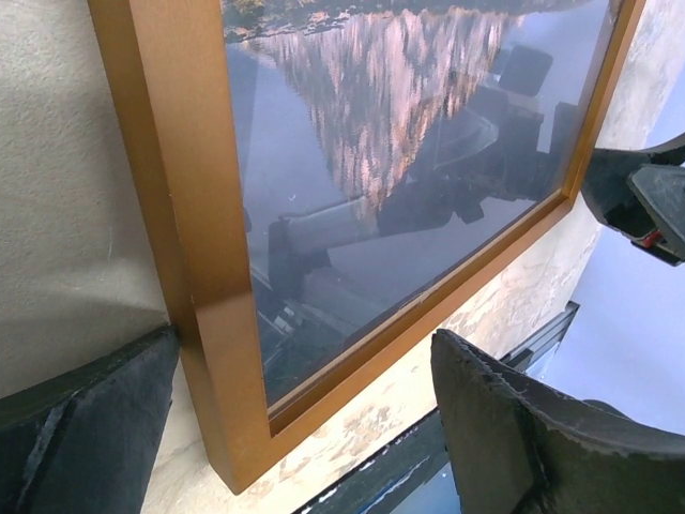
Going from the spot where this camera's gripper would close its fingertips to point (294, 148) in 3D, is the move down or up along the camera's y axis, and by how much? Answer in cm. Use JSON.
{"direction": "up", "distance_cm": 5.9}

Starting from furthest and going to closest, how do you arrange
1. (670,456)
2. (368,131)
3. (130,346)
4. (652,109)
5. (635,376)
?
(635,376)
(652,109)
(368,131)
(130,346)
(670,456)

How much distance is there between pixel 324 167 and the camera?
0.513 feet

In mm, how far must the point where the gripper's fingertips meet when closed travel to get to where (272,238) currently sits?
34

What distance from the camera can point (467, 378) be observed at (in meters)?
0.110

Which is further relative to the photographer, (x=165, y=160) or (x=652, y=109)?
(x=652, y=109)

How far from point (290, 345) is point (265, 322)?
0.022 metres

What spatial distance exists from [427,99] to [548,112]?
0.148 m

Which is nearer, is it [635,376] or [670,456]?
[670,456]

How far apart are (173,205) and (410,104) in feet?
0.352

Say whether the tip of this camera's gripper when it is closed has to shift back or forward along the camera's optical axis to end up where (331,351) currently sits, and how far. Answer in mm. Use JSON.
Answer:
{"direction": "forward", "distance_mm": 61}

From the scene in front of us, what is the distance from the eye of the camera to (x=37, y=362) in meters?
0.118

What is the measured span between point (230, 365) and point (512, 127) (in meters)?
0.205

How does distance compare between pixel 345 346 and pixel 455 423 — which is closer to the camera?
pixel 455 423

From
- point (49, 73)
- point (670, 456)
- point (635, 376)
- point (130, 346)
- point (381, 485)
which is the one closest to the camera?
point (670, 456)

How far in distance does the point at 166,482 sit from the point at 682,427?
792 mm

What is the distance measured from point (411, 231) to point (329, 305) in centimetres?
5.7

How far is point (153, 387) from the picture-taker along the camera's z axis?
4.83 inches

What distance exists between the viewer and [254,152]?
13.2cm

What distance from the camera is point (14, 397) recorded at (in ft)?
0.277

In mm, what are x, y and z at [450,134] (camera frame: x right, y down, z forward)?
(49, -56, 211)

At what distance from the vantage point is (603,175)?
0.380 meters

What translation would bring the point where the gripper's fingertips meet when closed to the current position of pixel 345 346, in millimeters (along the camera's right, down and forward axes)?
(14, 17, 69)

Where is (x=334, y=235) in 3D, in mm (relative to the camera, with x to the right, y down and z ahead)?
(-3, -8, 177)

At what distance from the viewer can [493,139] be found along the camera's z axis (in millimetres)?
250

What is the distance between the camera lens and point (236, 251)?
129 mm

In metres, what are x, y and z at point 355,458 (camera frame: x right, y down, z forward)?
(0.009, 0.142, 0.322)
